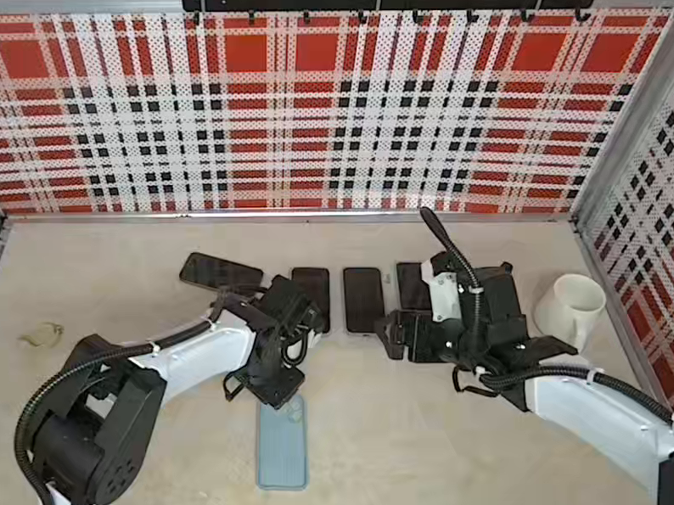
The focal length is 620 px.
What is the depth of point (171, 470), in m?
0.911
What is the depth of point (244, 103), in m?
1.088
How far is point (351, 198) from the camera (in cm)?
126.9
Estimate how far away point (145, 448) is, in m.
0.563
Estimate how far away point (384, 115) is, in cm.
111.6
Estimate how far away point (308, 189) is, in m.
1.268
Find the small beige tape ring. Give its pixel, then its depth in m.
(48, 333), 1.045 m
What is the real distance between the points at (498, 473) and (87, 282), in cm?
76.0
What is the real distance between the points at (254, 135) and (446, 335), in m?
0.555
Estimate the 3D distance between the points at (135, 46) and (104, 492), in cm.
72.3
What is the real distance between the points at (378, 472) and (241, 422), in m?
0.217
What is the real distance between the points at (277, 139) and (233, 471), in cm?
59.9
